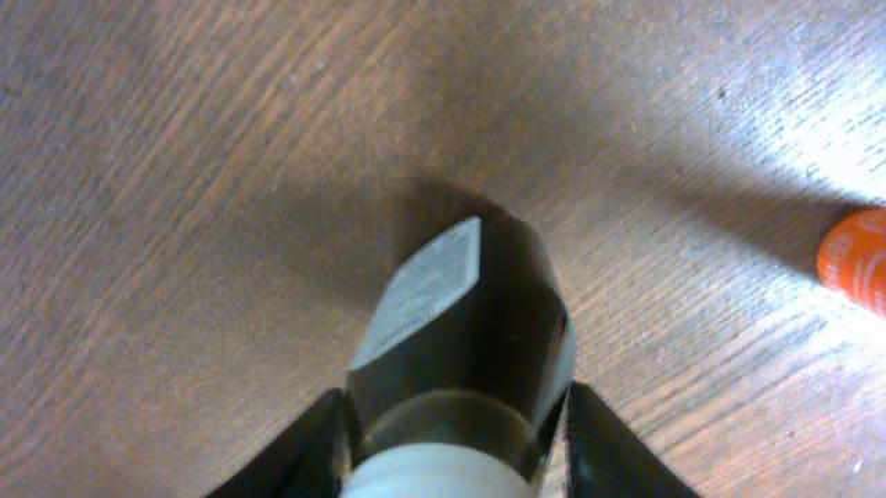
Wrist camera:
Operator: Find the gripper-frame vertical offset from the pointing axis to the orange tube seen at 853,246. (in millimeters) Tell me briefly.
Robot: You'd move 20 millimeters up.
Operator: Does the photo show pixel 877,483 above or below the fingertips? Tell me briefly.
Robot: In the photo, pixel 877,483 is below the fingertips.
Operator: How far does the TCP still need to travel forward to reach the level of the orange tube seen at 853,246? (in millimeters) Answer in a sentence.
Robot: Counting only the direction the gripper points, the orange tube seen at 853,246 is ahead of the jaw tips by 41 millimeters.
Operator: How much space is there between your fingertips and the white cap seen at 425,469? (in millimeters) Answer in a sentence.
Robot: The gap between the jaw tips and the white cap seen at 425,469 is about 37 millimeters.
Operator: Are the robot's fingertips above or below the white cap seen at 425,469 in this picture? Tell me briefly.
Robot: In the picture, the robot's fingertips are above the white cap seen at 425,469.
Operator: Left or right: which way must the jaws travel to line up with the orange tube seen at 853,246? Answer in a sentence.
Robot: To grasp the orange tube seen at 853,246, the jaws have to slide right.
